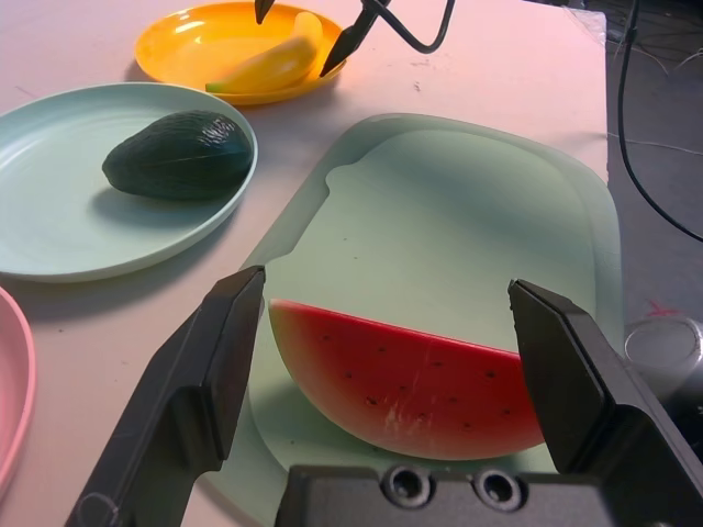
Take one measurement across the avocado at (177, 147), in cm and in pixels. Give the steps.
Actual size ≈ 5.6 cm
Edges: (177, 112), (177, 199)
Size in the image = 199 − 112 = 87 px
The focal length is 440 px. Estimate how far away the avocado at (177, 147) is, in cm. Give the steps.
Distance = focal length × actual size / size in the image = 440 × 5.6 / 87 = 28.3 cm
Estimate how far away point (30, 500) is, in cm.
18.2
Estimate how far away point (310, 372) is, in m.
0.168
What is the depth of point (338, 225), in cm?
28.3
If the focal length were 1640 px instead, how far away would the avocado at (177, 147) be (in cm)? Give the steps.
Distance = focal length × actual size / size in the image = 1640 × 5.6 / 87 = 105.6 cm
